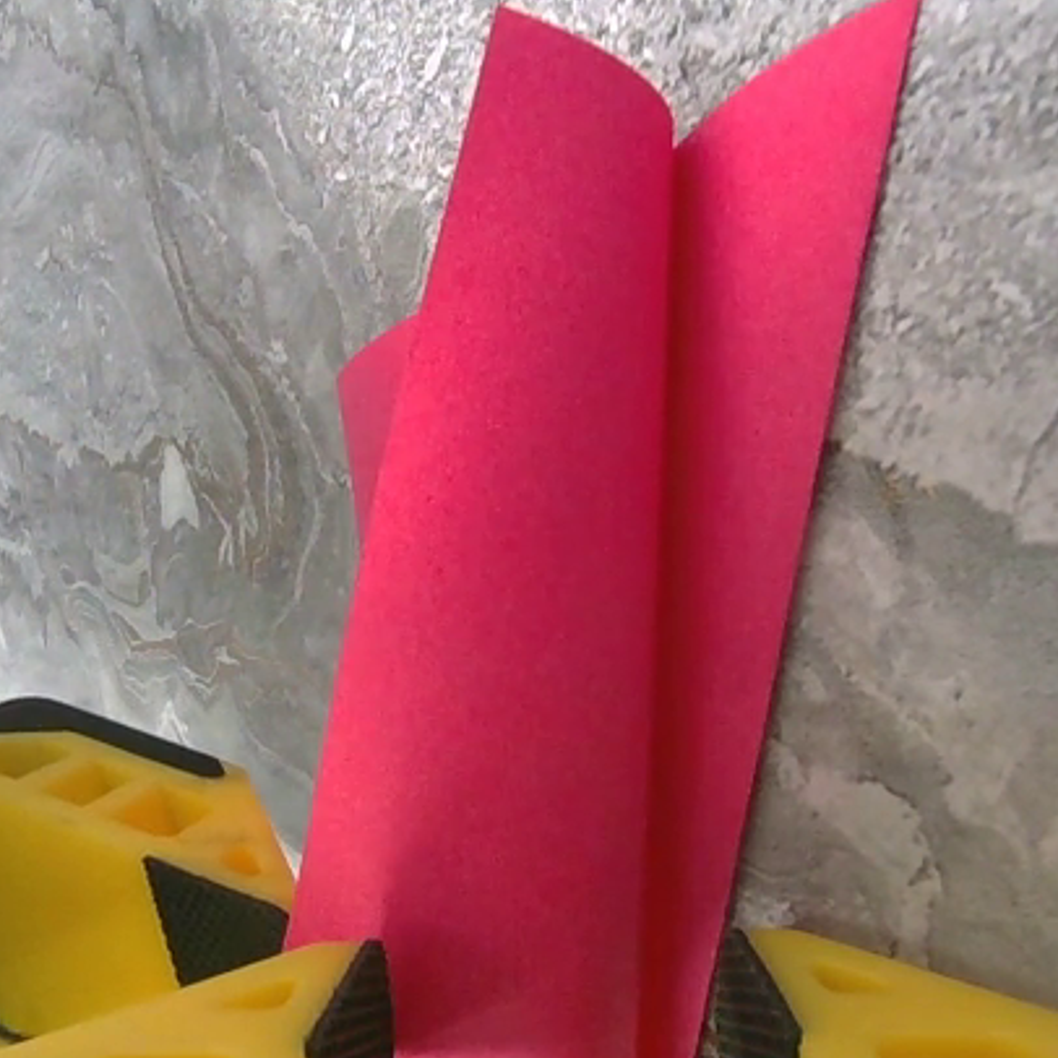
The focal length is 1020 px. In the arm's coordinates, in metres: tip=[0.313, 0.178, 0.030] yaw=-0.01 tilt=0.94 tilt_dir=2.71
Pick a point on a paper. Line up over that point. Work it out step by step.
Paper: at (598, 413)
Going straight down, the gripper lands at: (562, 981)
Error right in the image ≈ 0.002 m
Error up in the image ≈ 0.052 m
Image right, in the arm's axes = (cos(yaw), sin(yaw)) = (cos(-0.01), sin(-0.01)) = (1.000, -0.010)
Image up, in the arm's axes = (-sin(yaw), cos(yaw)) = (0.010, 1.000)
Move = error right × image right + error up × image up = 0.002 × (1.000, -0.010) + 0.052 × (0.010, 1.000) = (0.003, 0.052) m
Goal = tip + move = (0.313, 0.178) + (0.003, 0.052) = (0.316, 0.230) m
Length of the move = √(0.003² + 0.052²) = 0.052 m
Lined up before moving (within 0.02 m)? 0.052 ≥ 0.02, so no
